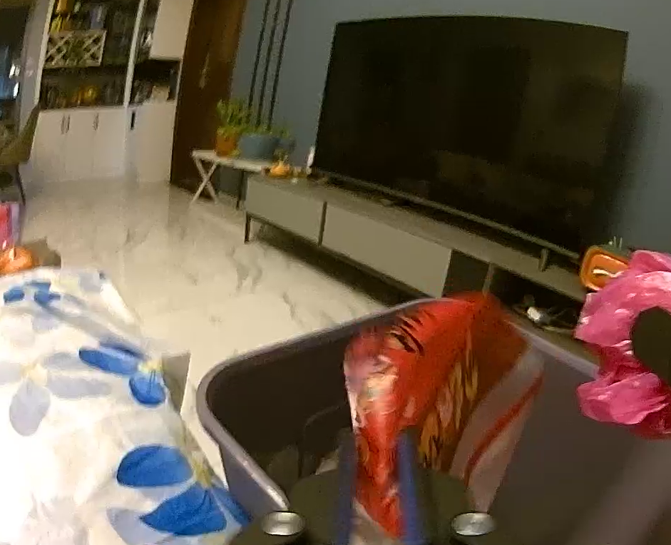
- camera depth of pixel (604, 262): 106 centimeters.
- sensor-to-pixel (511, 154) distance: 144 centimeters.
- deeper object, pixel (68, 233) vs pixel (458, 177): Pixel (68, 233).
